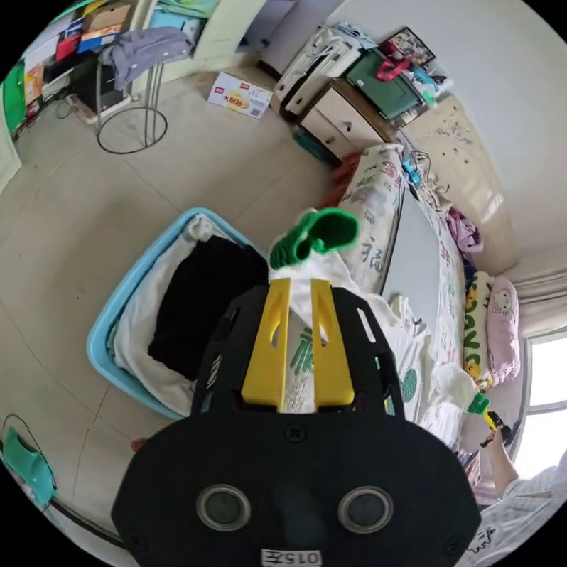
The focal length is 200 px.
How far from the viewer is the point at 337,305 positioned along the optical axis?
97 millimetres

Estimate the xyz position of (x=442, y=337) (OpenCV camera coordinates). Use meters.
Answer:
(0.708, 0.251, 0.697)

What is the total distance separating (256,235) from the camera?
78.2 centimetres

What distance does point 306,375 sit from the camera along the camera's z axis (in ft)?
1.124

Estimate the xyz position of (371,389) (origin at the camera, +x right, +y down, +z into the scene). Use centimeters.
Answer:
(3.0, 3.8, 6.1)

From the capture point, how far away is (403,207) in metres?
0.710

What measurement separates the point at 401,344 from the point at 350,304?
521mm

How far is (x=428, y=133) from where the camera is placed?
2.972 feet

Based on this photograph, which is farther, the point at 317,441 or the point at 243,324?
the point at 243,324

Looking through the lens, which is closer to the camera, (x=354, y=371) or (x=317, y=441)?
(x=317, y=441)

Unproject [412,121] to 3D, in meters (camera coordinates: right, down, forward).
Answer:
(0.875, -1.138, 0.906)

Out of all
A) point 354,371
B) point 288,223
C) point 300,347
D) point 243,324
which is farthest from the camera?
point 288,223

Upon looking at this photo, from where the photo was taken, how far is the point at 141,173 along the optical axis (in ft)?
1.949

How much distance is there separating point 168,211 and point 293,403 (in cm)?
71.8

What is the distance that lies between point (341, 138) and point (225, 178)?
0.735 meters

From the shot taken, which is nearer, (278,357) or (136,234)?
(278,357)

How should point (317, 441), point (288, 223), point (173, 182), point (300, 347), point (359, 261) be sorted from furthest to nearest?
point (288, 223) → point (173, 182) → point (359, 261) → point (300, 347) → point (317, 441)

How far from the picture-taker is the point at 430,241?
0.817 m

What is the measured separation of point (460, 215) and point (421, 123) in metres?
0.808

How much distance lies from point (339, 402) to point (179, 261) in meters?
0.459

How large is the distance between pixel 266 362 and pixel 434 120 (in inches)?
67.14

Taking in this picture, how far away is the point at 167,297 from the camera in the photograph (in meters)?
0.388

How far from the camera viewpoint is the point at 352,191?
2.184ft
